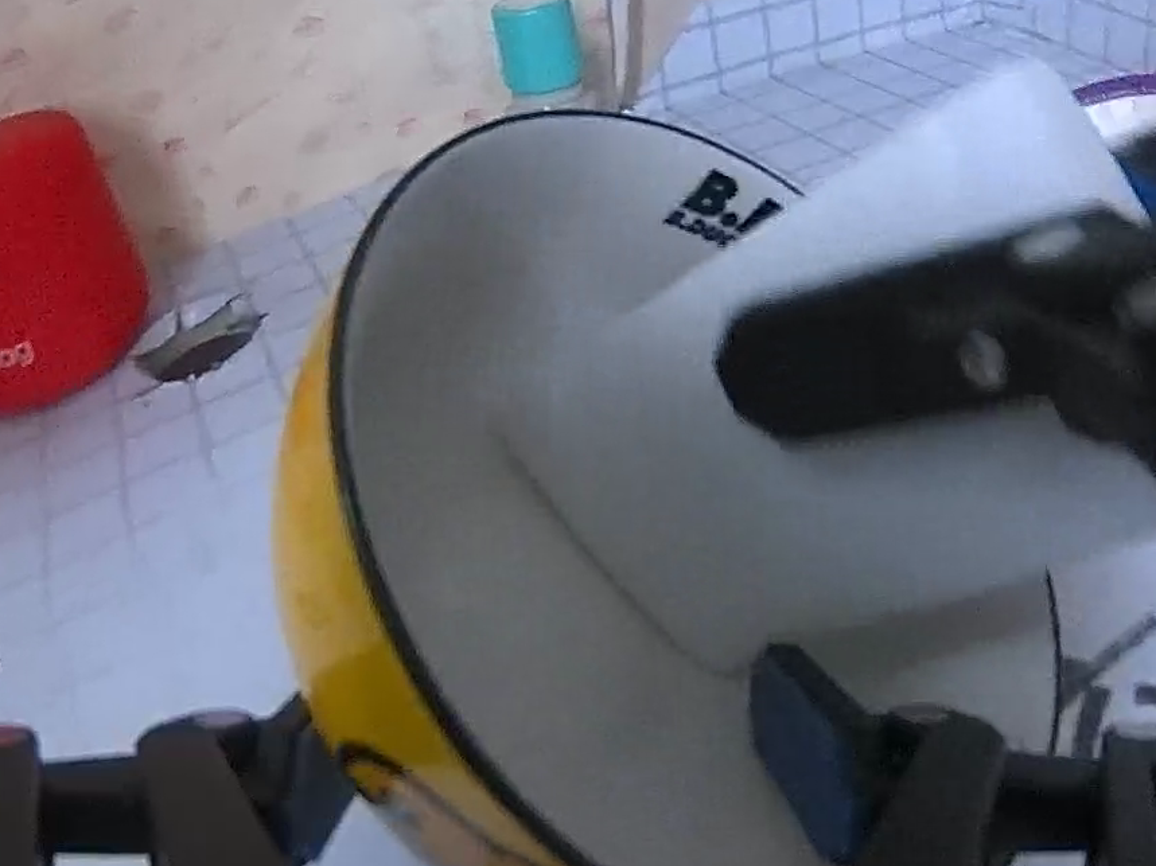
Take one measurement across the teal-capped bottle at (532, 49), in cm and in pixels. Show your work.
Real span ≈ 2.9 cm
Opposite edges: (497, 56), (579, 40)
Apparent span = sqrt((579 - 497)^2 + (56 - 40)^2) = 84 px
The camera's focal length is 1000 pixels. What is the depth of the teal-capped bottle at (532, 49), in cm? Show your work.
Depth = focal length * real span / apparent span = 1000 * 2.9 / 84 = 34.5 cm
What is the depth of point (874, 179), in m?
0.11
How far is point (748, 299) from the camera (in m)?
0.12
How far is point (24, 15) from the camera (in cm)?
28.0
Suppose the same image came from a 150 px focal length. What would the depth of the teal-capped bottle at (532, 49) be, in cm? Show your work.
Depth = focal length * real span / apparent span = 150 * 2.9 / 84 = 5.2 cm
